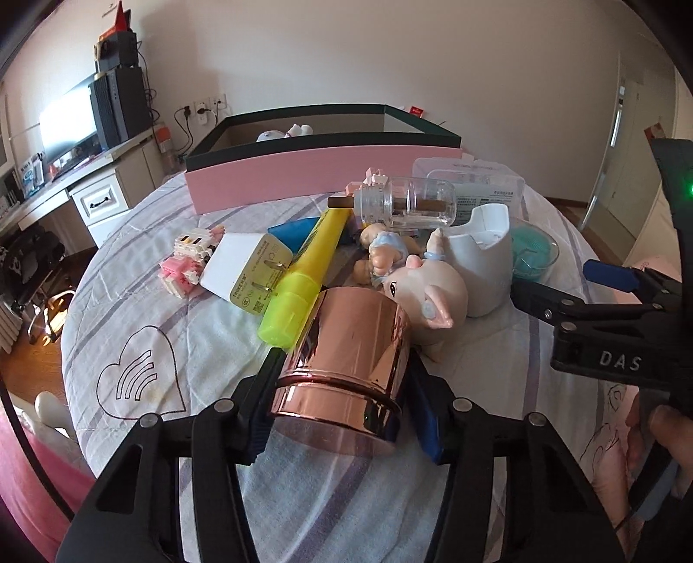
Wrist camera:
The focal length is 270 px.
Input: How much distance lies between the spot at x=562, y=198 and the spot at x=325, y=338, point to point? (Unit: cm) Return JSON.
Output: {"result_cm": 301.9}
Input: How big is the depth gap between the spot at x=562, y=198 and the spot at x=383, y=393? (Unit: cm) Return JSON.
Output: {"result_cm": 181.2}
Input: What is the distance between the camera and the spot at x=283, y=255? (Unit: cm) Return JSON.
Output: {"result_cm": 13.4}
Input: What's the camera depth reading for the spot at x=326, y=333? (Unit: cm) Return JSON.
Output: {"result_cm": 9.1}
Input: What depth would a depth sensor at the camera report for the spot at x=325, y=338? (Unit: cm) Return JSON.
Output: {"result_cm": 9.0}
